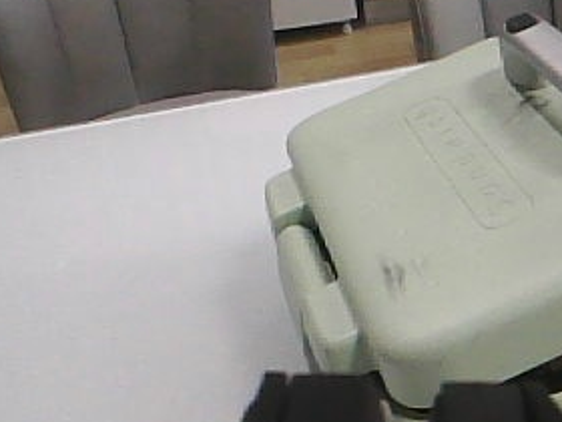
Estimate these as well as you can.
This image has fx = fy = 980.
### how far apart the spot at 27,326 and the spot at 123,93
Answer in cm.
about 120.2 centimeters

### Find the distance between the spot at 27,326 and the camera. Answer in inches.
about 25.1 inches

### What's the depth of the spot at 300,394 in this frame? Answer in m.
about 0.110 meters

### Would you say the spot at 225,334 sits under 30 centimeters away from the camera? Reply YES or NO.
NO

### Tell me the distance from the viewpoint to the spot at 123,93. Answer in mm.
about 1801 millimeters

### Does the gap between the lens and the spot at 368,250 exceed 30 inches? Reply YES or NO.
NO

